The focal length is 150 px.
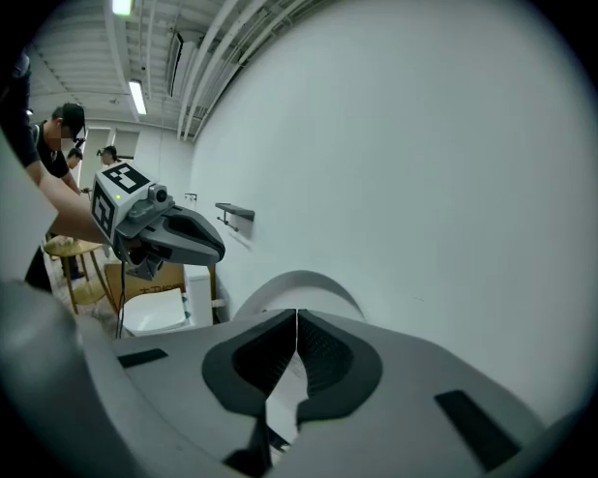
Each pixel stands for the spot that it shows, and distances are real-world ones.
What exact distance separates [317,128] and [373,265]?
1.381 feet

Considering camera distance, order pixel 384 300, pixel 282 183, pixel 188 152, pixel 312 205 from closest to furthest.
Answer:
1. pixel 384 300
2. pixel 312 205
3. pixel 282 183
4. pixel 188 152

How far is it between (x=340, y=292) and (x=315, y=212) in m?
0.223

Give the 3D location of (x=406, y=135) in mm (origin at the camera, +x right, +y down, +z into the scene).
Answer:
(226, -216, 226)

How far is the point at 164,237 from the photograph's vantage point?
5.04 inches

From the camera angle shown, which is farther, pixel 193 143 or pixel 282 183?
pixel 193 143

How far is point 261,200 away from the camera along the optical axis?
0.591 m

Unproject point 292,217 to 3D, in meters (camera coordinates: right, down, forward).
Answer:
(-0.020, -0.070, 0.463)

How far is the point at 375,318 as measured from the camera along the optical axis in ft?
0.929

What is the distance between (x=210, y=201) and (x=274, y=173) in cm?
101.1

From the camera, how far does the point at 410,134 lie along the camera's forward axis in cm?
22.0

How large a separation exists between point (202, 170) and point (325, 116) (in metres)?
1.970

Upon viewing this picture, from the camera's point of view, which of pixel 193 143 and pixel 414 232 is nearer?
pixel 414 232

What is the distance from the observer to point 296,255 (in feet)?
1.487

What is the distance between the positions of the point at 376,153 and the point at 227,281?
39.92 inches

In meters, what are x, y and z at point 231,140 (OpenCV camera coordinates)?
(-0.496, -0.726, 0.901)

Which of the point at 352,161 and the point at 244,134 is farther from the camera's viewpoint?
the point at 244,134

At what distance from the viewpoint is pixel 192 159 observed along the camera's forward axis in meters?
3.134

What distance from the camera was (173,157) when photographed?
9.553 ft

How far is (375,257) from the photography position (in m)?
0.289

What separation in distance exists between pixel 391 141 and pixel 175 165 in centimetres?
483.1

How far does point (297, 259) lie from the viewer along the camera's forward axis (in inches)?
17.71

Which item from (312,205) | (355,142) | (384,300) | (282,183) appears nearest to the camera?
(384,300)
